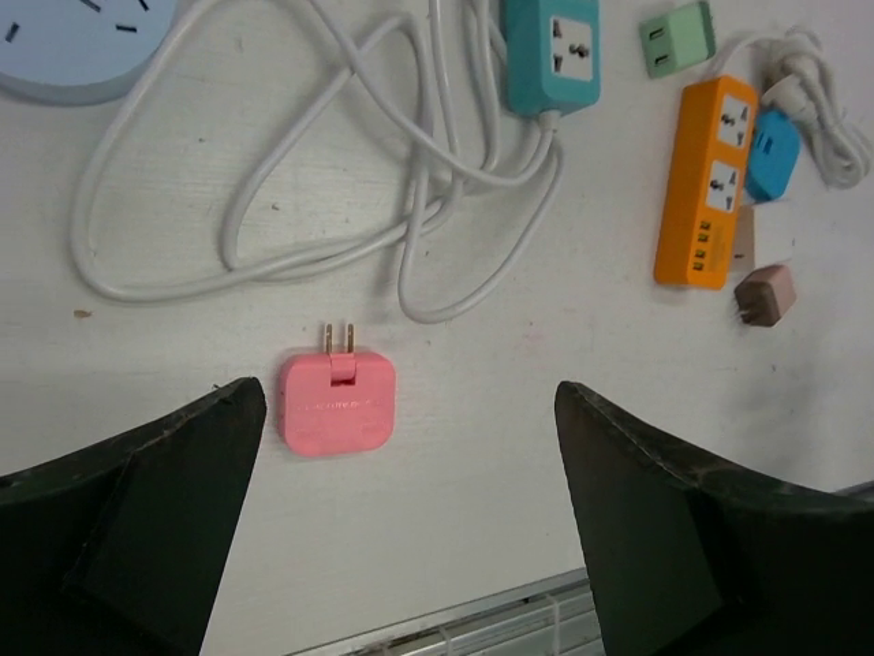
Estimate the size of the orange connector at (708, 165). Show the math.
Actual span ≈ 15.7 cm
Edge pixels: (688, 284), (725, 75)
Apparent span = √((725 - 688)² + (284 - 75)²) = 212 px
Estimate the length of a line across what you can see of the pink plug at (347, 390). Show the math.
Actual span ≈ 6.6 cm
Edge pixels: (280, 390), (395, 390)
Apparent span = 395 - 280 = 115 px
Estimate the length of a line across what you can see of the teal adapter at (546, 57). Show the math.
Actual span ≈ 5.7 cm
Edge pixels: (508, 59), (599, 56)
Apparent span = √((599 - 508)² + (59 - 56)²) = 91 px
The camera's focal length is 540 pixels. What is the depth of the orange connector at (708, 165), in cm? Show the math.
Distance from the camera = focal length · actual span / apparent span = 540 · 15.7 / 212 = 40.0 cm
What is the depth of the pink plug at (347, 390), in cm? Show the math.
Distance from the camera = focal length · actual span / apparent span = 540 · 6.6 / 115 = 31.0 cm
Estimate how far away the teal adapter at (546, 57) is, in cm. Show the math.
Distance from the camera = focal length · actual span / apparent span = 540 · 5.7 / 91 = 33.8 cm
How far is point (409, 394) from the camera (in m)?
0.339
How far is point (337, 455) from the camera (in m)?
0.322
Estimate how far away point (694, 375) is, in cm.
46.8
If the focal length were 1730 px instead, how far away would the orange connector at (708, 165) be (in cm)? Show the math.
Distance from the camera = focal length · actual span / apparent span = 1730 · 15.7 / 212 = 128.1 cm
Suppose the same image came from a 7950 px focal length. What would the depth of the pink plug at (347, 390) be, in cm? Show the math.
Distance from the camera = focal length · actual span / apparent span = 7950 · 6.6 / 115 = 456.3 cm
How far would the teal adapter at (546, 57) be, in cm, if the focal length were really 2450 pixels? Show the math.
Distance from the camera = focal length · actual span / apparent span = 2450 · 5.7 / 91 = 153.5 cm
